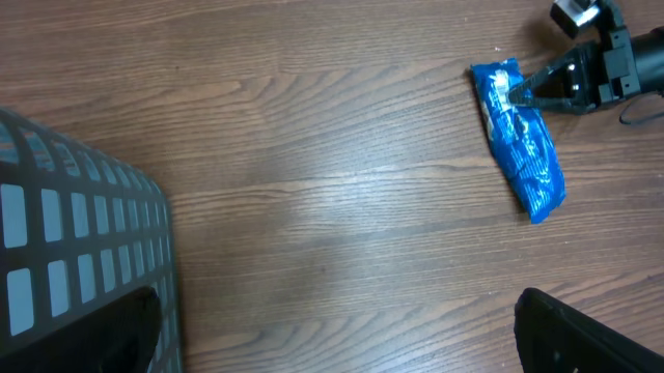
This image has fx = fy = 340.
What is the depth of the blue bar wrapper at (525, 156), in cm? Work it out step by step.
True size ≈ 18.5 cm
Edges: (487, 64), (549, 212)
Apparent size = √((549 - 487)² + (212 - 64)²) = 160 px
Depth = focal length × true size / apparent size = 340 × 18.5 / 160 = 39.3 cm
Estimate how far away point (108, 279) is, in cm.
21.3
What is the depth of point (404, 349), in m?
0.385
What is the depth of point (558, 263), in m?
0.400
